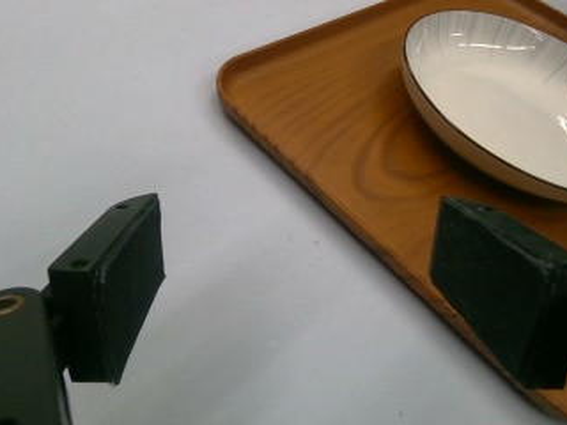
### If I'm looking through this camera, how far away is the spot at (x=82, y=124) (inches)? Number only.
8.0

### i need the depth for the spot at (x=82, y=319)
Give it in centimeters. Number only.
6.6

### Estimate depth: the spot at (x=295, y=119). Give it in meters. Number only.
0.237

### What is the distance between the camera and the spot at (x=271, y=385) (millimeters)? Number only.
151

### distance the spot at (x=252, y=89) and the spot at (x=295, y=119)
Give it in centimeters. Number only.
3.5

